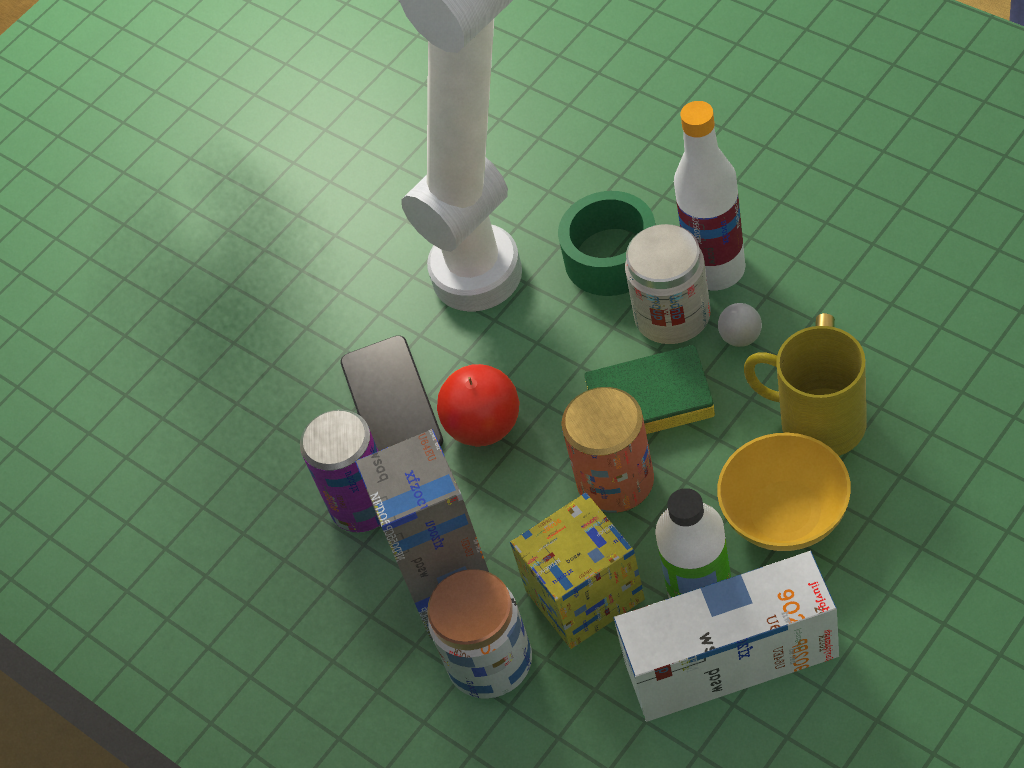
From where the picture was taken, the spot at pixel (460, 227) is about 1.84 metres away.
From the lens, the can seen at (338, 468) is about 1.73 metres away.
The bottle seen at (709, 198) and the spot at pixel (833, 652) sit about 0.44 metres from each other.
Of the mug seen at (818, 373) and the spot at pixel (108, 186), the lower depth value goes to the mug seen at (818, 373).
